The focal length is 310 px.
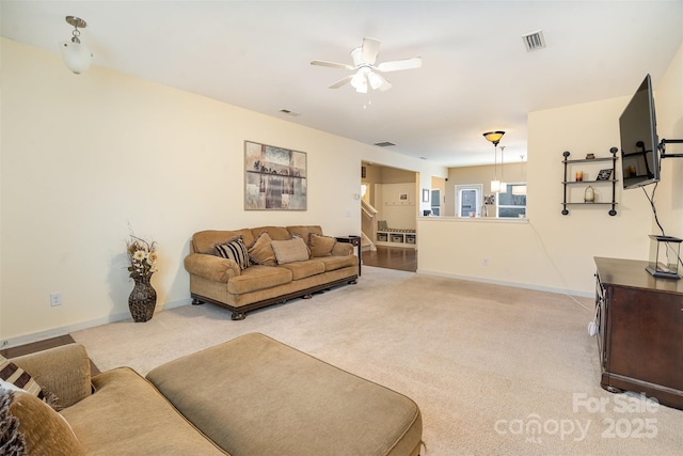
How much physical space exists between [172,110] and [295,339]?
9.97 feet

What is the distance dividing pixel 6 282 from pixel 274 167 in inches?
126

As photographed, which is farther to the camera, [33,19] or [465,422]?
[33,19]

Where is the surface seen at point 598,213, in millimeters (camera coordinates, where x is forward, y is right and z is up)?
(4191, 3449, 201)

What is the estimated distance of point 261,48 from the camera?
2.79 m

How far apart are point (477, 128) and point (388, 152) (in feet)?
7.62

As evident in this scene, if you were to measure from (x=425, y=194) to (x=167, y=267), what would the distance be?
25.0ft

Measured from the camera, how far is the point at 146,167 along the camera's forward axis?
3.56 metres

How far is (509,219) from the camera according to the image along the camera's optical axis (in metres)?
4.91

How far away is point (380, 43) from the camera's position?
2475mm

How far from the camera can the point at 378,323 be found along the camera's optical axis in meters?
3.27

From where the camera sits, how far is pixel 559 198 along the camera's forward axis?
4457mm

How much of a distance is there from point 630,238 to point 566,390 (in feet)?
10.2

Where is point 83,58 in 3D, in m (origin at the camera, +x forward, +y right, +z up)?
(2.43, -2.01, 1.32)

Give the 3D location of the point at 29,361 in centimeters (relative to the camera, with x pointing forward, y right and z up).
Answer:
(120, -120, -51)

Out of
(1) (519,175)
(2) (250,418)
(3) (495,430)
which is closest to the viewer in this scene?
(2) (250,418)

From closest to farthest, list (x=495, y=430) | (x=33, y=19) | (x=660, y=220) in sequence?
(x=495, y=430), (x=33, y=19), (x=660, y=220)

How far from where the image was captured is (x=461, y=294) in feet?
14.3

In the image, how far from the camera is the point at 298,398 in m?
1.22

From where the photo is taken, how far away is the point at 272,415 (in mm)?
1122

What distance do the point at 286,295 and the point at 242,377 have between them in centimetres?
251

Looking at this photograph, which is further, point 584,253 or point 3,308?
point 584,253

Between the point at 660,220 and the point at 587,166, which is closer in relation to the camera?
the point at 660,220
